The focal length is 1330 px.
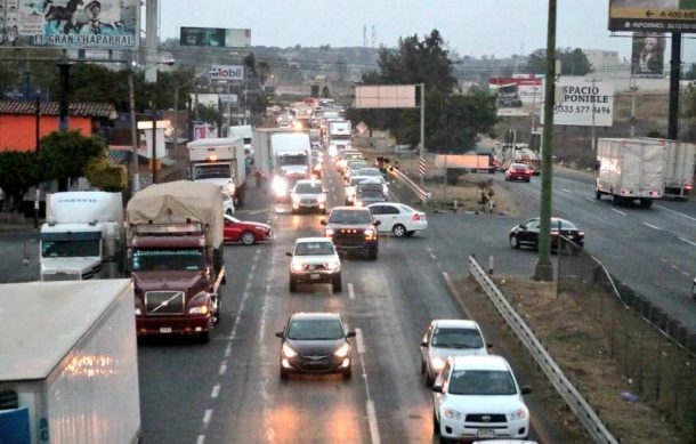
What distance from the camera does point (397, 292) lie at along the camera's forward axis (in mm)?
40406

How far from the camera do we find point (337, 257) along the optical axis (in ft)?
133

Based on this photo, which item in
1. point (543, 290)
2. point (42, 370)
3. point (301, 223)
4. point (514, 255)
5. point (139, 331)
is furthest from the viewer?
point (301, 223)

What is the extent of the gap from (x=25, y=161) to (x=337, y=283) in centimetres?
2713

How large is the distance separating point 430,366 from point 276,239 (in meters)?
28.8

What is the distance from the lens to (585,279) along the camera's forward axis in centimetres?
3469

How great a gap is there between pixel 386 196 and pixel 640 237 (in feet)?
42.8

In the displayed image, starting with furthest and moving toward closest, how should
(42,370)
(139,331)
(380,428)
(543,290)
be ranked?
(543,290) > (139,331) > (380,428) > (42,370)

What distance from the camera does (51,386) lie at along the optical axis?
11.1m

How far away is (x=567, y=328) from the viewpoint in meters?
32.7

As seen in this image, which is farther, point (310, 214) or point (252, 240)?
point (310, 214)

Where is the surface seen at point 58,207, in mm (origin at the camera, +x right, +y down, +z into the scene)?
(-8358, -429, 38469)

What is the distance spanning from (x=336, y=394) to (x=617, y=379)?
558 centimetres

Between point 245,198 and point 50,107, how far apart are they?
12527 millimetres

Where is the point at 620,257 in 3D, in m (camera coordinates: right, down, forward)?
(10.54, 1.37, 51.56)

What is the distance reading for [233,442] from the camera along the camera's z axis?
71.9ft

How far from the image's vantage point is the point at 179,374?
28047 millimetres

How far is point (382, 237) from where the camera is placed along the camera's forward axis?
55969 mm

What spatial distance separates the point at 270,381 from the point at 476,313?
1035 centimetres

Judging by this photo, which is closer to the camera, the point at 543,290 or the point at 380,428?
the point at 380,428

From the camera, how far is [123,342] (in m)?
16.9

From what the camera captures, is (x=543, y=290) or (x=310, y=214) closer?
(x=543, y=290)

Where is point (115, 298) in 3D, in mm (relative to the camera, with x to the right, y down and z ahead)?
(-2802, 922, 16062)
